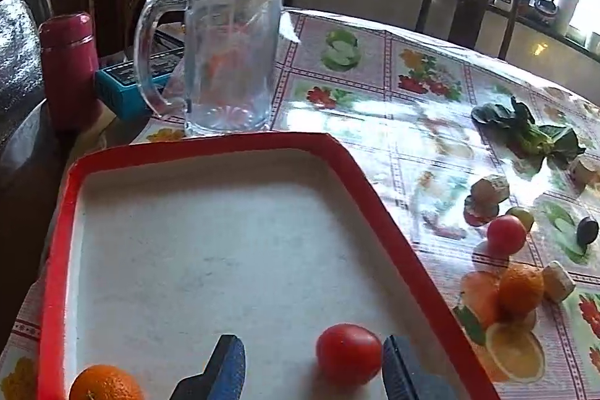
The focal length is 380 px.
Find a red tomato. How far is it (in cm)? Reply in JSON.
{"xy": [350, 352], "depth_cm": 17.7}
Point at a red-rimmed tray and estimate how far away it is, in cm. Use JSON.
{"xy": [264, 238], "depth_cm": 24.9}
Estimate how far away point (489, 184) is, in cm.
30.6
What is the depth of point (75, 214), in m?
0.22
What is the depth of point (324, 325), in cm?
21.0
